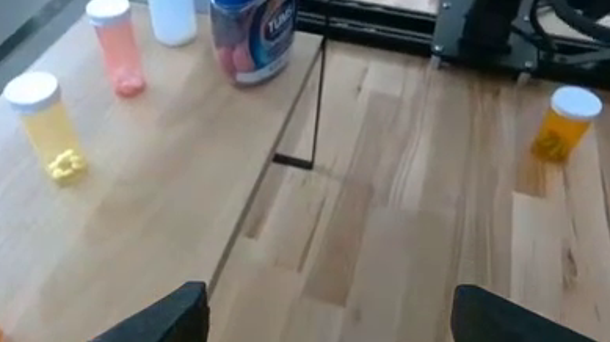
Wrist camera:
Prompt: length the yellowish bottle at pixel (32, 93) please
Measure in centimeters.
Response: 6.5 cm

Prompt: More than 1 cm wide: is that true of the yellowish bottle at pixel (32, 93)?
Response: yes

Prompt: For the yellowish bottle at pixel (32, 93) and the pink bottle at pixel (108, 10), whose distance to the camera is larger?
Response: the pink bottle

